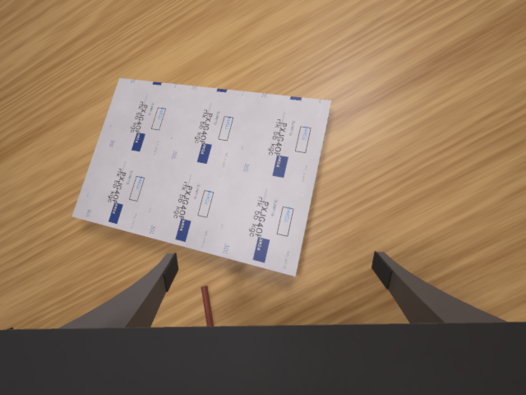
In the gripper's frame, the book sits relative to its pointing line, up or down, at 3 cm up.
With respect to the gripper tips, the lateral displacement of the book is 5 cm left.
The lateral offset of pixel (445, 159) from the gripper fingertips is 14 cm right.
Aligning the fingers with pixel (445, 159), as seen in the wrist camera, takes a vertical move of 4 cm up.
Moving straight along its axis, the tool tip reaches the level of pixel (445, 159) after 8 cm.
Taken left-right from the claw, pixel (153, 202) is located 10 cm left.
